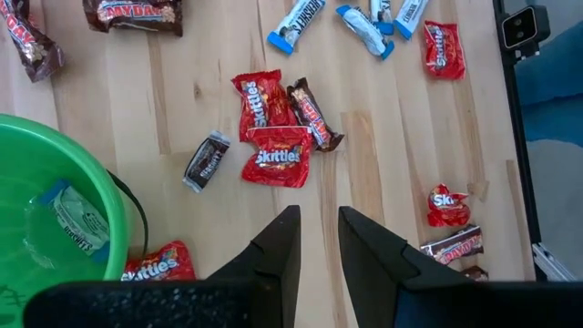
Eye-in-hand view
Query: Shift the hand to face the red packet at pixel [156, 264]: how much over and up or down? Reply in plain English.
Result: Aiming the tool tip at the red packet at pixel [156, 264] without moving forward requires 156mm left and 146mm down.
Query: How distant is the light-blue wrapped bar at pixel [70, 219] from the gripper fingertips? Reply in plain English.
Result: The gap from the gripper tips to the light-blue wrapped bar at pixel [70, 219] is around 284mm.
Query: What forward distance along the gripper's pointing direction separates the fingertips from the red packet at pixel [156, 264]? Reply in plain English.
Result: The forward distance from the fingertips along the gripper's axis to the red packet at pixel [156, 264] is 158mm.
